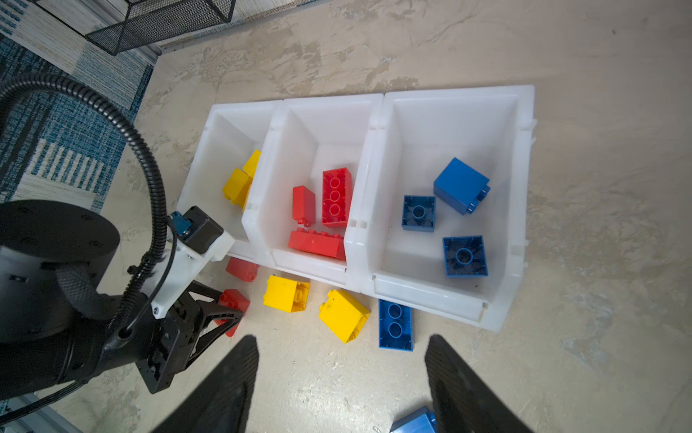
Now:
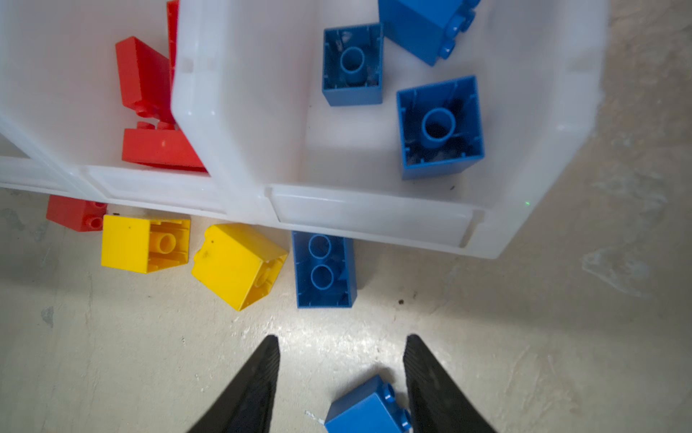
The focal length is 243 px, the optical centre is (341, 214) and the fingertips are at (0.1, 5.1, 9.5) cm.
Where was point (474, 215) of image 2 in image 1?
[483, 305]
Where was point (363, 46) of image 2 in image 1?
[425, 205]
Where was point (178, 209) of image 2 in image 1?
[314, 277]
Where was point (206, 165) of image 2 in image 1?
[347, 262]
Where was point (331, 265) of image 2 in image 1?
[401, 323]
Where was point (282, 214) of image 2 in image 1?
[377, 289]
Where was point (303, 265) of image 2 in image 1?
[384, 321]
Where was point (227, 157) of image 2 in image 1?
[361, 261]
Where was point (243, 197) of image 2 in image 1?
[360, 279]
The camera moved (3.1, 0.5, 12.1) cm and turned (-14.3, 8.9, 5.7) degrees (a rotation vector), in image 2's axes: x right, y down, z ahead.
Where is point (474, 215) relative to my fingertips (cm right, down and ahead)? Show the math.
In image 1: (483, 305)
Lens distortion: small
With the camera's turn undone = (483, 305) rotated by (14.3, -8.9, -5.7) degrees = (435, 226)
Parallax in x = 435 - 474 = -39 px
Pixels from centre = 435 - 341 = 94 px
Depth = (focal length * move right - pixels from centre * move ahead) / parallax = (243 * 3.1 - 94 * 12.1) / (-39) = (753.3 - 1137.4) / (-39) = -384.1 / (-39) = 9.8 cm
Right of the camera = (x - centre x) * depth / focal length = (474 - 341) * 9.8 / 243 = 5.4 cm
Down from the camera = (y - centre y) * depth / focal length = (215 - 214) * 9.8 / 243 = 0.0 cm
From the fingertips = (right, down, depth) - fingertips = (5.4, 0.0, 9.8) - (0.1, 5.1, 9.5) = (5.3, -5.1, 0.3) cm
If I closed now, would that point be between the fingertips? no
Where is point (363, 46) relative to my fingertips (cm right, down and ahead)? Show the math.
In image 1: (425, 205)
Lens distortion: small, but non-square pixels can throw off triangulation
Depth by eye: about 13.3 cm
Right of the camera: about 1.2 cm
Down from the camera: about -8.6 cm
From the fingertips = (right, down, depth) - fingertips = (1.2, -8.6, 13.3) - (0.1, 5.1, 9.5) = (1.1, -13.7, 3.8) cm
If I closed now, would that point be between the fingertips? no
